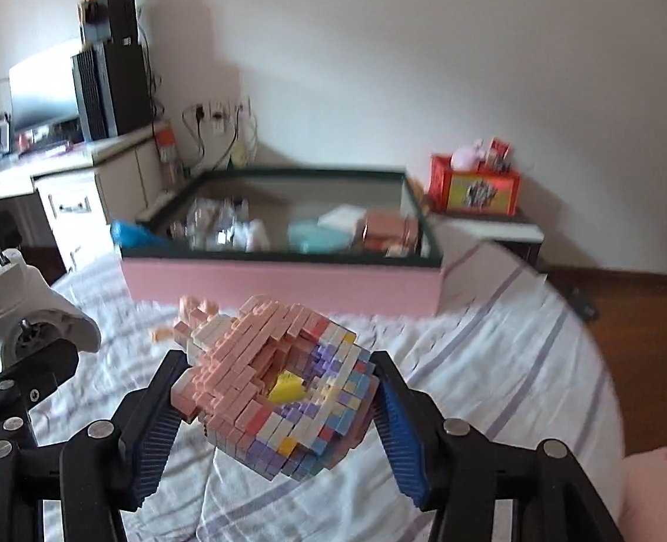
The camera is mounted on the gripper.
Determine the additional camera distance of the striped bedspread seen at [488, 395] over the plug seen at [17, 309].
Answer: Roughly 12.5 cm.
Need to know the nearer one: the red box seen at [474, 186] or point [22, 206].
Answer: The red box seen at [474, 186].
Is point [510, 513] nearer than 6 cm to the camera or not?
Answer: No.
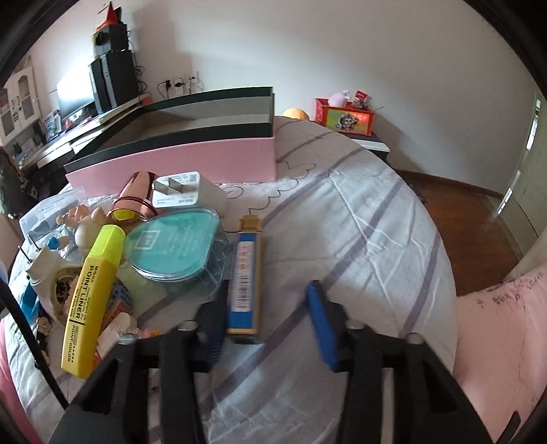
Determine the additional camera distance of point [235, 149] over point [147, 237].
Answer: Roughly 5.6 cm.
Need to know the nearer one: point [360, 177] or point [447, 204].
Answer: Point [360, 177].
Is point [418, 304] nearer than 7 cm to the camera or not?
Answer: No.
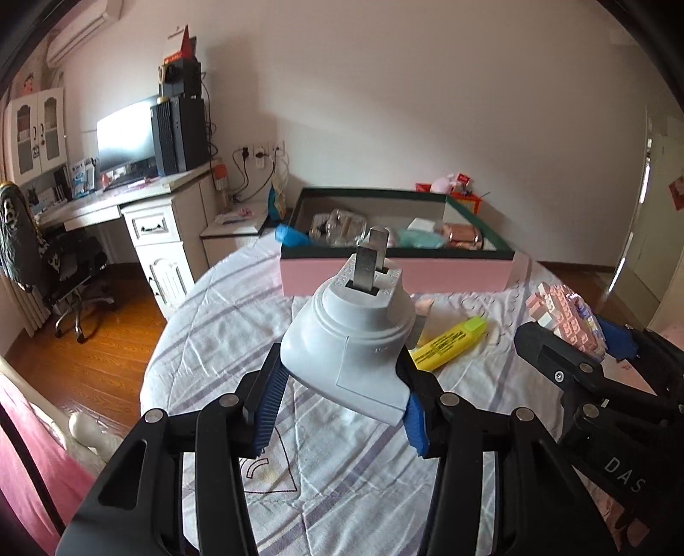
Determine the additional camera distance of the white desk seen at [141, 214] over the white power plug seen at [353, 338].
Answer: Roughly 78.5 cm.
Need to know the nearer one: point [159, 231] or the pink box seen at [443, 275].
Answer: The pink box seen at [443, 275].
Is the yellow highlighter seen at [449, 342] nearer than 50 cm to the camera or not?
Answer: Yes.
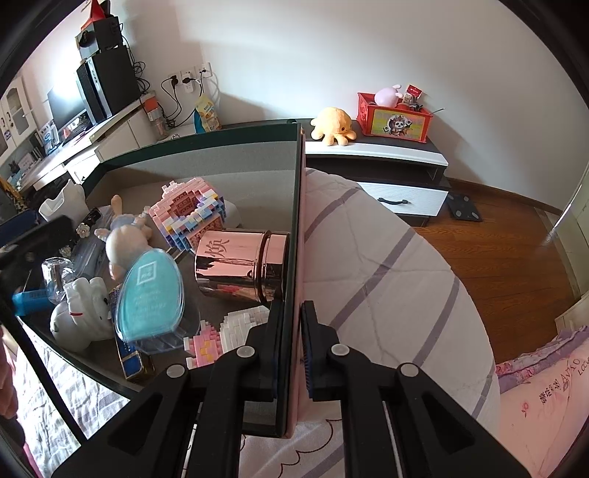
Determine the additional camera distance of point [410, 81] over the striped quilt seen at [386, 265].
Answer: Roughly 62.1 cm.
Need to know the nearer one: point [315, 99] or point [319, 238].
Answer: Point [319, 238].
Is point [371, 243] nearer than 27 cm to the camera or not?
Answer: Yes.
